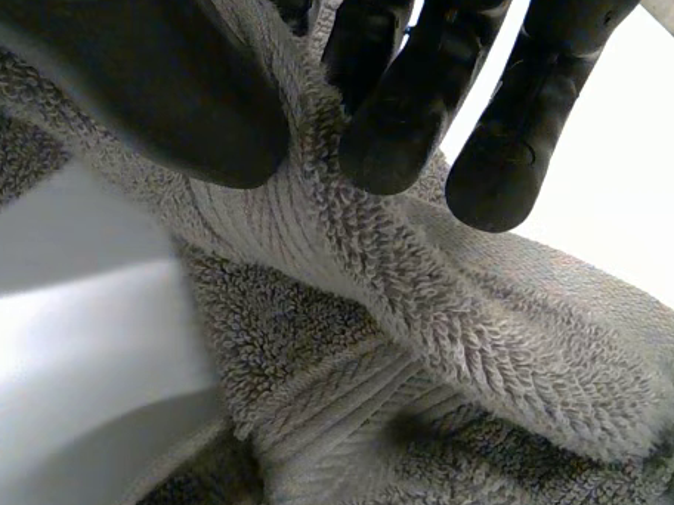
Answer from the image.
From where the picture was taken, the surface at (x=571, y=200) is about 0.389 m away.
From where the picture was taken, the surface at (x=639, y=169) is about 0.437 m away.
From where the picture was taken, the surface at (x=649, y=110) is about 0.492 m away.
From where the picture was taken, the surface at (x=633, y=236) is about 0.389 m away.
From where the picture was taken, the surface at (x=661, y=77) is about 0.540 m away.
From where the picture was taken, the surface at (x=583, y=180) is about 0.404 m away.
